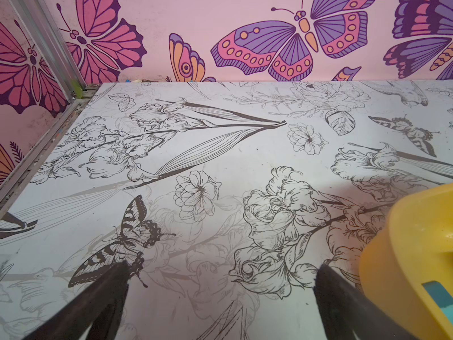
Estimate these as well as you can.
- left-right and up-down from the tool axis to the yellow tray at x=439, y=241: 0.204m to the right; 0.053m down
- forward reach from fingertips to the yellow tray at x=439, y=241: 0.070m
